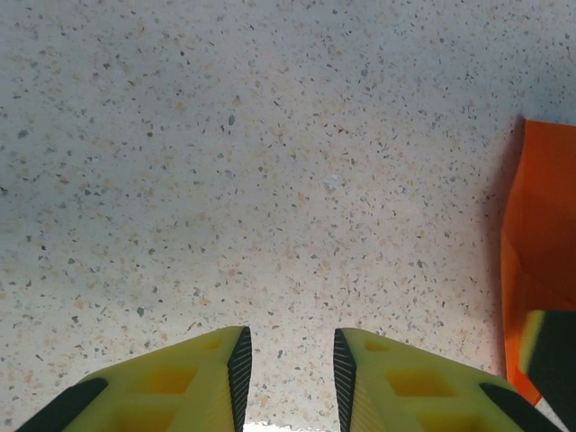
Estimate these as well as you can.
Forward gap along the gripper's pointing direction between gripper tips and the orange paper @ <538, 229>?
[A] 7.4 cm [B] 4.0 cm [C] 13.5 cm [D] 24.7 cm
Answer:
[C] 13.5 cm
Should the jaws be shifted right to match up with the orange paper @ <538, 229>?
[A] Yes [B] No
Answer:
[A] Yes
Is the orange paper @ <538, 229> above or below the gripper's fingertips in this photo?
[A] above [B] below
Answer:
[A] above
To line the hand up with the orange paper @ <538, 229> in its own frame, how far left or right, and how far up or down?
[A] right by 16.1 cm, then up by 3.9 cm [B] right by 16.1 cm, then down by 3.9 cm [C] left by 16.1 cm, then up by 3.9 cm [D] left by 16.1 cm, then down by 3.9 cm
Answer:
[B] right by 16.1 cm, then down by 3.9 cm
